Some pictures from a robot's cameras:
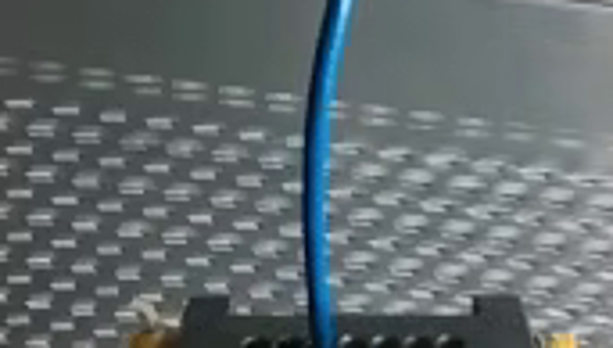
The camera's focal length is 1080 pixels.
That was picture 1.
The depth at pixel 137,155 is 468 mm.
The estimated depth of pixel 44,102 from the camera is 466 mm.
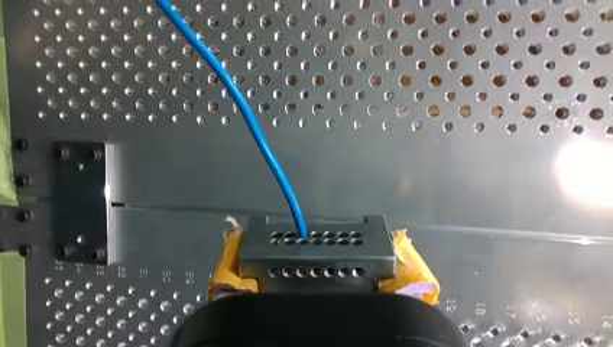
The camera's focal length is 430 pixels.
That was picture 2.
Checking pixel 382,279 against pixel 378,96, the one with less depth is pixel 382,279.
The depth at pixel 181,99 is 333 mm.
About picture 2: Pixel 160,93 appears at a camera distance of 336 mm.
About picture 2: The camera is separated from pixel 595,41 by 273 mm.
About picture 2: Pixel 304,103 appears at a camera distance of 314 mm.
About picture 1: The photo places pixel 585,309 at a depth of 466 mm.
